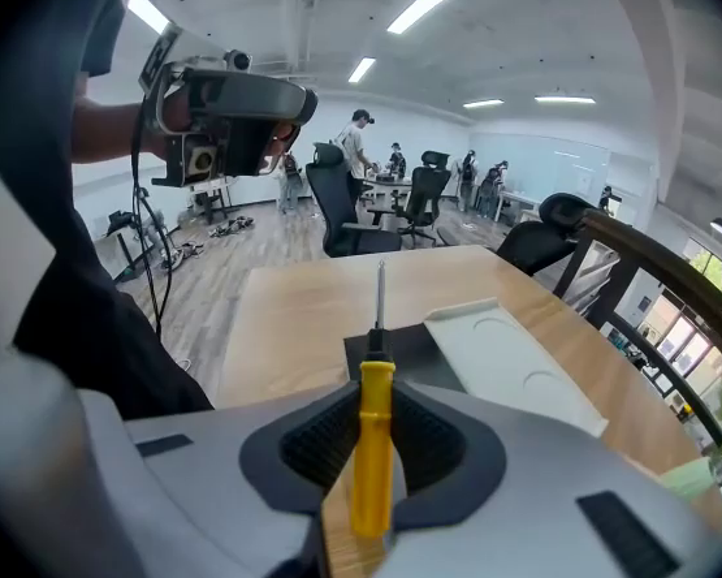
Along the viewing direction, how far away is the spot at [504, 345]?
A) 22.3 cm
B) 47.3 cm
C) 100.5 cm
A
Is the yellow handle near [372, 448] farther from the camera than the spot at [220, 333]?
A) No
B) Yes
A
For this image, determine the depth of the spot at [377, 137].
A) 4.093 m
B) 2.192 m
A
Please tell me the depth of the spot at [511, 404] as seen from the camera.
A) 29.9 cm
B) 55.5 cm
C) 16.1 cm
C
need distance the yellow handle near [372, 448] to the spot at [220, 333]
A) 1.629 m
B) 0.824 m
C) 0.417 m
A
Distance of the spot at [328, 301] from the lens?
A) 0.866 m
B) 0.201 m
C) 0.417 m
C
